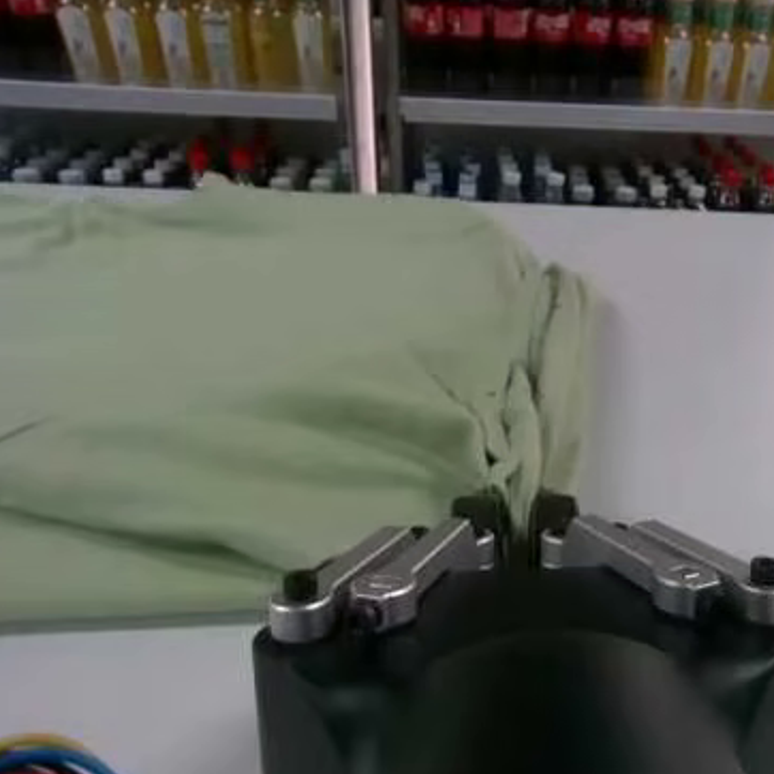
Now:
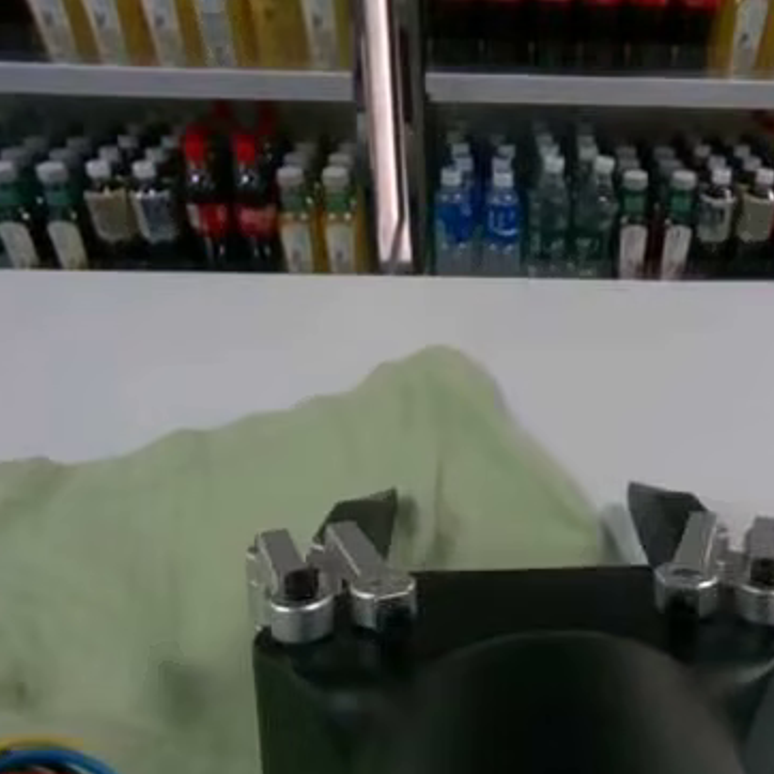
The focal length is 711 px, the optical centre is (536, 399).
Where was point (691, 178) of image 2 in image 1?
[632, 192]
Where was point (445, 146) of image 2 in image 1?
[419, 164]
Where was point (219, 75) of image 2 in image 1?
[222, 95]
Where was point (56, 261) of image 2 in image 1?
hidden
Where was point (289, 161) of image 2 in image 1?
[280, 173]
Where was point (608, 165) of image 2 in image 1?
[559, 179]
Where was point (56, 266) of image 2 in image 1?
hidden
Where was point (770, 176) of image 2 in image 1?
[702, 191]
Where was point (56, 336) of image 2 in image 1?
[118, 214]
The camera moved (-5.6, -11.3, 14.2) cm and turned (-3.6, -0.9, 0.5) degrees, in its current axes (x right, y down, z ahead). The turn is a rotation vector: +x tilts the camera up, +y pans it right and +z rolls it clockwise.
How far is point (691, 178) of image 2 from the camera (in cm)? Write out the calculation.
In image 1: (632, 192)
Lens distortion: small
Without the rotation = (632, 192) rotated by (3.6, 0.9, -0.5) degrees = (643, 141)
Shift in x = 643 - 691 = -48 px
Pixels from centre = 643 - 536 = 107 px
Depth = (focal length × move right - pixels from centre × move ahead) / shift = (711 × (-5.6) - 107 × 14.2) / (-48) = (-3981.6 - 1519.4) / (-48) = -5501 / (-48) = 114.6 cm
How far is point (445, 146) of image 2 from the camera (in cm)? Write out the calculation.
In image 1: (419, 164)
Lens distortion: small
Without the rotation = (419, 164) rotated by (3.6, 0.9, -0.5) degrees = (426, 115)
Shift in y = 115 - 146 = -31 px
Pixels from centre = 115 - 399 = -284 px
Depth = (focal length × move down - pixels from centre × move ahead) / shift = (711 × (-11.3) - (-284) × 14.2) / (-31) = (-8034.3 - (-4032.8)) / (-31) = -4001.5 / (-31) = 129.1 cm
